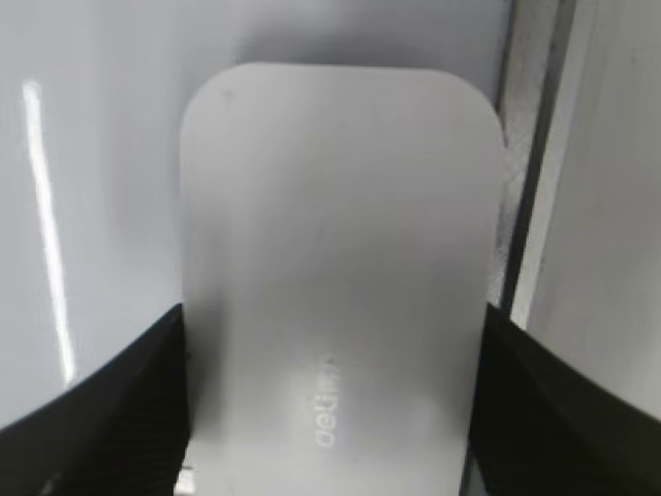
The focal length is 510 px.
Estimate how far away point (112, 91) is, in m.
0.14
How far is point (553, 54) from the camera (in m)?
0.13
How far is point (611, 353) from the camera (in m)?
0.15
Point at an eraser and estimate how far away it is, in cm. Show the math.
Location: (336, 280)
Endpoints: (187, 279), (486, 279)
Span in pixels = 486 - 187 = 299 px
Physical span ≈ 6.0 cm
Depth = focal length × physical span / span in pixels = 510 × 6.0 / 299 = 10.2 cm
